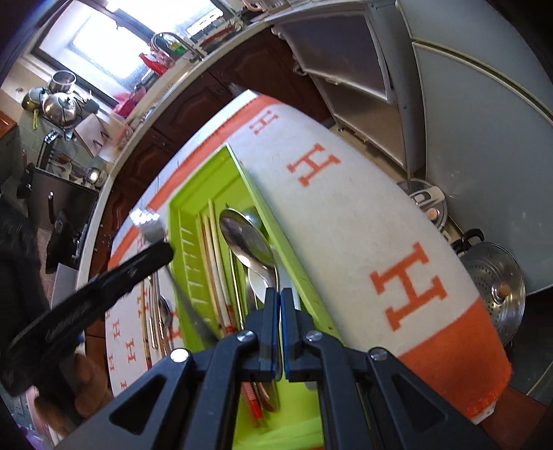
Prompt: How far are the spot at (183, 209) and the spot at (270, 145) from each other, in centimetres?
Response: 15.0 centimetres.

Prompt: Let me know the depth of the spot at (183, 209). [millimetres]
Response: 276 millimetres.

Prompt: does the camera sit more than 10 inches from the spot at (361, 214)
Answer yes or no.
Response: No.

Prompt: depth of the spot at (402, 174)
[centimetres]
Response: 76.3 centimetres.

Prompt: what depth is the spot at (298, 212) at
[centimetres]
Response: 19.7 centimetres.

